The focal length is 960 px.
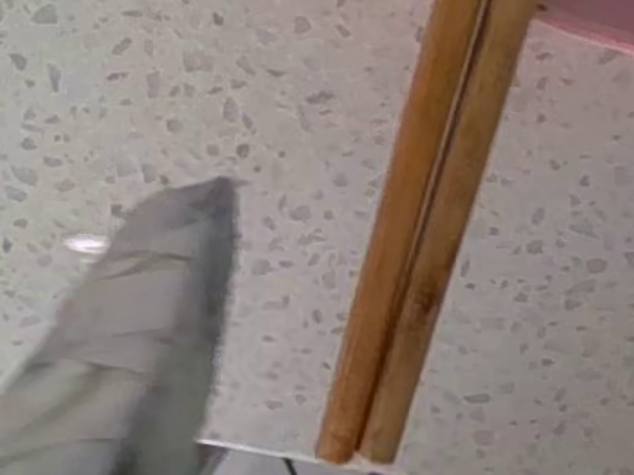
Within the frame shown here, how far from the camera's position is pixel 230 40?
184 millimetres

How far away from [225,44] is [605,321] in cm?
10.3

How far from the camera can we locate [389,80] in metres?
0.186

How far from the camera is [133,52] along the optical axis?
0.610 feet

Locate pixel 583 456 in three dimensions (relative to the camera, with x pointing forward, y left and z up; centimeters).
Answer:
(23.3, -6.8, -5.5)

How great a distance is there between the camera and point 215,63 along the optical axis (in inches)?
7.33

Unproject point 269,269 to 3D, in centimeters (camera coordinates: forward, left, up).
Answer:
(21.0, 0.9, -0.7)

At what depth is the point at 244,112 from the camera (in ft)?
0.626

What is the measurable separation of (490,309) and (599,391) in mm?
37

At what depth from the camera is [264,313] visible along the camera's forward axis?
216 millimetres

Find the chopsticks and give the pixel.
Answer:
(453, 133)

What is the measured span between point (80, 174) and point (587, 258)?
10.8 cm

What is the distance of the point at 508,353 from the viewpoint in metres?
0.218

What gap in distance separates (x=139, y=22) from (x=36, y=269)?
0.062 meters

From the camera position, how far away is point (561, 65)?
0.182 m
